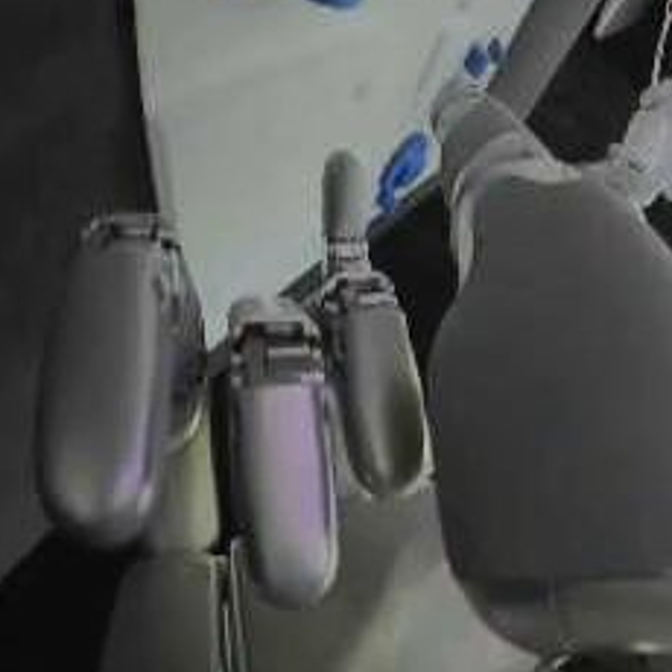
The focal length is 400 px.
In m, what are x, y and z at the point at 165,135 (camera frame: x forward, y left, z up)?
(0.157, 0.077, 0.066)

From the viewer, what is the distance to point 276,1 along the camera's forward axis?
14.4 centimetres

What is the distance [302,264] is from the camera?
1.242 ft

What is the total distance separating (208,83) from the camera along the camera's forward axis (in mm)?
154

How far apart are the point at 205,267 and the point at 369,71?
0.483ft

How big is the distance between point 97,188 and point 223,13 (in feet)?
0.27

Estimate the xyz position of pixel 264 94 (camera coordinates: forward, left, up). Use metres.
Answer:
(0.182, 0.039, 0.094)

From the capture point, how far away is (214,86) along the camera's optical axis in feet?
0.52

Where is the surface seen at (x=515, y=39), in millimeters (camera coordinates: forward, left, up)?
(369, -201, 278)

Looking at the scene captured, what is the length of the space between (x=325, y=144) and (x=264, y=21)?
10.9cm

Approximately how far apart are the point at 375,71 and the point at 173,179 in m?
0.14

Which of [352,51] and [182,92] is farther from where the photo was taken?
[352,51]

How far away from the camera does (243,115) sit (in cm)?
18.3

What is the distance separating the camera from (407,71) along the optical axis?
0.851 feet

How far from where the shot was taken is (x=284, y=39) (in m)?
0.16

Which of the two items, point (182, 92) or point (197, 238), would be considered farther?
point (197, 238)

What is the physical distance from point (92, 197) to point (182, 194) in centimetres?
4.7

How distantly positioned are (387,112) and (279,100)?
0.12 meters

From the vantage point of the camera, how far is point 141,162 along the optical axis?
0.17 meters

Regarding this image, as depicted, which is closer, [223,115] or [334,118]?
[223,115]

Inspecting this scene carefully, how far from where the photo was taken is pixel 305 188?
27.6 centimetres
